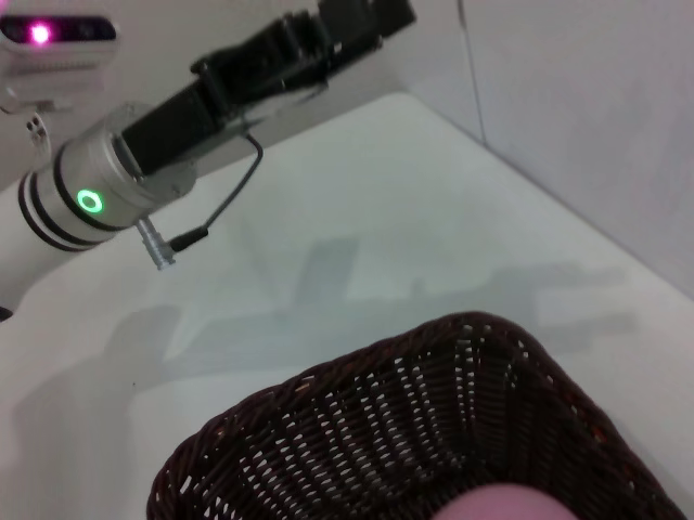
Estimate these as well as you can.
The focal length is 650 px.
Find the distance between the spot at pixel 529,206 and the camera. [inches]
Around 23.1 inches
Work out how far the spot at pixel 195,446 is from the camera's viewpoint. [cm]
Around 38.4 centimeters
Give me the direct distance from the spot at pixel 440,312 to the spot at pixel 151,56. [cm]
Around 48.0 centimeters
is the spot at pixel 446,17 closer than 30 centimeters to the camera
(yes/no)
No
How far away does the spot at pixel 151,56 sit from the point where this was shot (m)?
Around 0.771 meters
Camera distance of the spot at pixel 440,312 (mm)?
Around 530 millimeters
